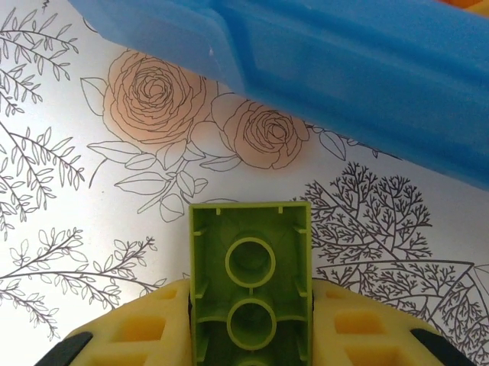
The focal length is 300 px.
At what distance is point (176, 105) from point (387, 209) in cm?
8.0

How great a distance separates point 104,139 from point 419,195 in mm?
110

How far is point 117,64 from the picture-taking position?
10.7 cm

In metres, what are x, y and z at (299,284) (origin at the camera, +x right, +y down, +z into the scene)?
(0.015, 0.028, 0.083)

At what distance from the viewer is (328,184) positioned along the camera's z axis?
10.0 cm

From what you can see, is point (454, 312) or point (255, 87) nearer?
point (255, 87)

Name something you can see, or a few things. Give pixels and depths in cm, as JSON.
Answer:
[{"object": "green brick", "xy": [250, 292], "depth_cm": 8.2}]

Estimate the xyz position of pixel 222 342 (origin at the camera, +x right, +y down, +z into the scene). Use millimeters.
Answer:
(-7, 47, 87)

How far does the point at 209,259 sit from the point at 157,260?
0.022 meters

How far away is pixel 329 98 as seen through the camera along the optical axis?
67 mm

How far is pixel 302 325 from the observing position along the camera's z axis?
3.25 inches

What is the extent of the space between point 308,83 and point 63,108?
0.091 metres

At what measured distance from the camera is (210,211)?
0.299 ft

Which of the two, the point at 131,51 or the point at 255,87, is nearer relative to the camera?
the point at 255,87

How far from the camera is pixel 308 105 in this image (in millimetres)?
74

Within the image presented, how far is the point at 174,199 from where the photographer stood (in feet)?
0.336

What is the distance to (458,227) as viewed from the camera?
0.097 m
